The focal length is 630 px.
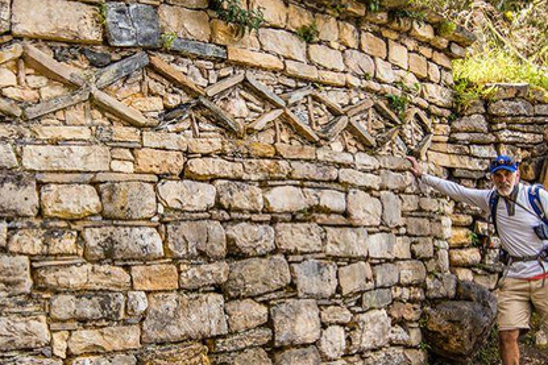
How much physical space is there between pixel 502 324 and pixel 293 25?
9.70 feet

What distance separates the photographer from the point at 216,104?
4.20m

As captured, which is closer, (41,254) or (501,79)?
(41,254)

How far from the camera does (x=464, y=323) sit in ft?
17.4

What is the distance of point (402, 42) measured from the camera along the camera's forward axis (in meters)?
5.65

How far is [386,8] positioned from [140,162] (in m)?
2.70

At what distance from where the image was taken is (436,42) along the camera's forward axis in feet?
19.6

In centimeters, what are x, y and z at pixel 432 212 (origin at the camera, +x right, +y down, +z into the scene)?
(146, 28, 571)

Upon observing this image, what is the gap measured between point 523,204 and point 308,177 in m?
1.86

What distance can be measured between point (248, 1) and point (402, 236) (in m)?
2.35

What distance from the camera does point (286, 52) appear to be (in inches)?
182

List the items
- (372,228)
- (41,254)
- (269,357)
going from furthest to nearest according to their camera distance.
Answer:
(372,228) > (269,357) > (41,254)

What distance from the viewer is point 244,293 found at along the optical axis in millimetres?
4171

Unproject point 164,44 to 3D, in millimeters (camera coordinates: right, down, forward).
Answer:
(-696, -884, 4015)

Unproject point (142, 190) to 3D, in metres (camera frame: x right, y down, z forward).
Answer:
(-0.78, 0.04, 3.86)

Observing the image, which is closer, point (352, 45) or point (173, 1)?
point (173, 1)

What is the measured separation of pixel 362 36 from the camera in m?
5.24

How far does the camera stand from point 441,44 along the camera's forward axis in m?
6.05

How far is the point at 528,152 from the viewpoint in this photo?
6.28 metres

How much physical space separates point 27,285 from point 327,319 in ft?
6.69

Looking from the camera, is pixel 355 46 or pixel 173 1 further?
pixel 355 46

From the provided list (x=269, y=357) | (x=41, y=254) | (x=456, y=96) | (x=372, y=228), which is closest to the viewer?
(x=41, y=254)

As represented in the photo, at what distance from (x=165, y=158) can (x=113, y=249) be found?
0.62 m
